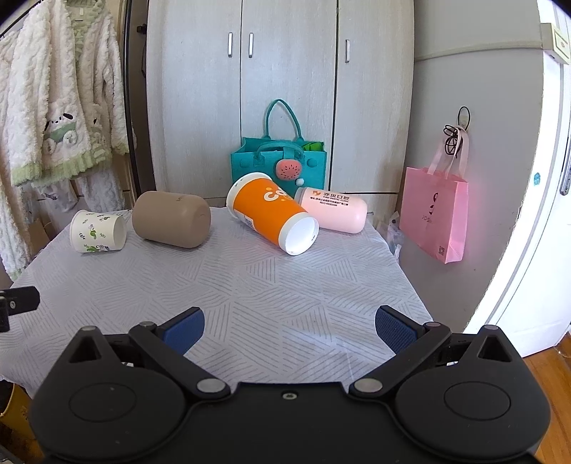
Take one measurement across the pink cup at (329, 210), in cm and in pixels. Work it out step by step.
Actual size ≈ 6.0 cm
Edge pixels: (326, 229), (333, 192)
Size in pixels = √((333 − 326)² + (229 − 192)²) = 38 px
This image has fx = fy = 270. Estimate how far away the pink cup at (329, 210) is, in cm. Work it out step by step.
Depth = focal length × actual size / size in pixels = 270 × 6.0 / 38 = 42.6 cm
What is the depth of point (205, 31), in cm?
67.4
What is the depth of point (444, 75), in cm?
70.6
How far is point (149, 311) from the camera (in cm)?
26.3
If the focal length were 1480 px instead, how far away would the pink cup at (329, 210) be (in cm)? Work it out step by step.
Depth = focal length × actual size / size in pixels = 1480 × 6.0 / 38 = 233.7 cm
